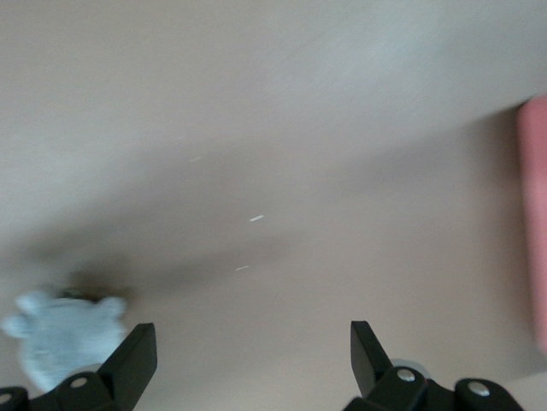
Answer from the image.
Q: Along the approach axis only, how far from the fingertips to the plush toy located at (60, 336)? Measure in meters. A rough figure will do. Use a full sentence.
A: Ignoring sideways offset, the plush toy located at (60, 336) is ahead of the fingertips along the tool axis by 0.16 m.
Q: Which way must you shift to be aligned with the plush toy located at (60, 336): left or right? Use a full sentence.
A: To bring the tool in line with the plush toy located at (60, 336), nudge it left.
